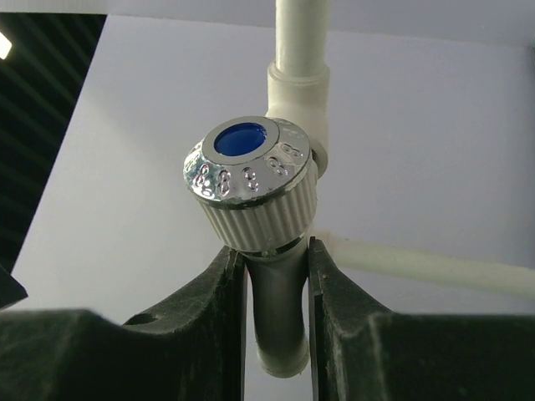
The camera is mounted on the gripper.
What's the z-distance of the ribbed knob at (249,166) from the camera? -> 10.6 cm
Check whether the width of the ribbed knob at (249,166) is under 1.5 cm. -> no
